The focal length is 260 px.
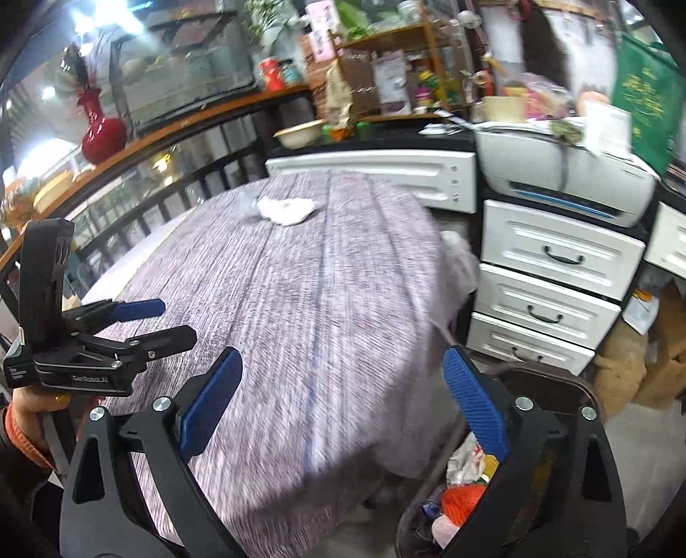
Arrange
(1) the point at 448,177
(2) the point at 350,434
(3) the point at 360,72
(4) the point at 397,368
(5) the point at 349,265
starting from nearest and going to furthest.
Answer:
(2) the point at 350,434 < (4) the point at 397,368 < (5) the point at 349,265 < (1) the point at 448,177 < (3) the point at 360,72

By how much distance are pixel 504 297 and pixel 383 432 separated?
2.109ft

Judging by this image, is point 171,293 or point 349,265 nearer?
point 349,265

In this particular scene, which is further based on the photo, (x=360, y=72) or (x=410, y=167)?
(x=360, y=72)

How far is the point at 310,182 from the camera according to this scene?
53.7 cm

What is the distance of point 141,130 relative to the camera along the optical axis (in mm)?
599

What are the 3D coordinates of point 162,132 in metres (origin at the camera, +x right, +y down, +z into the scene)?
(-0.606, -0.486, 0.624)

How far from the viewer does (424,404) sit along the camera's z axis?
19.8cm

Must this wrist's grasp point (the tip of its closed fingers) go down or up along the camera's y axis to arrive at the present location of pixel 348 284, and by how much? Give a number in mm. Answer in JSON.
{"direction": "up", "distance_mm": 31}

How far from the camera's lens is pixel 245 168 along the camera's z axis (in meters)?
1.495

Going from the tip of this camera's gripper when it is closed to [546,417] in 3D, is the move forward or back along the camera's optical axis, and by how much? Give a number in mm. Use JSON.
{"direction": "back", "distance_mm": 73}

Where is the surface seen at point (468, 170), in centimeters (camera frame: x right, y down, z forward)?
(27.9, -24.1, 50.9)

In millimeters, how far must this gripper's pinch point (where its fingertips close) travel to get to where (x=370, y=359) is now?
51

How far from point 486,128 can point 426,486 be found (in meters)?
0.602

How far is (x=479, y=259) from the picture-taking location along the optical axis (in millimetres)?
645

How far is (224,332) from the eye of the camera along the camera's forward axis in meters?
0.226

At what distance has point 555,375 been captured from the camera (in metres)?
0.255

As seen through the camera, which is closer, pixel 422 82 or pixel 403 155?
pixel 403 155

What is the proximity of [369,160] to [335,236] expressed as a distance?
0.441 metres

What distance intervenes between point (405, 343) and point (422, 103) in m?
0.842

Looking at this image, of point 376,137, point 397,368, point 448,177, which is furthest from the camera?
point 376,137

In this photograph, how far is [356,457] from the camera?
5.22 inches

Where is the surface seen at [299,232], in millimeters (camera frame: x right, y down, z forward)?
(-60, -62, 352)

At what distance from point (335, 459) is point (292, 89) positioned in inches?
49.60

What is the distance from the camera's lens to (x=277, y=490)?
0.110m

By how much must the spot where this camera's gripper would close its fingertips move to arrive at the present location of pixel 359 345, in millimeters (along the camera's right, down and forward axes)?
(9, 12, 55)

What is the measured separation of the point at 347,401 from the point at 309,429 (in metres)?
0.030
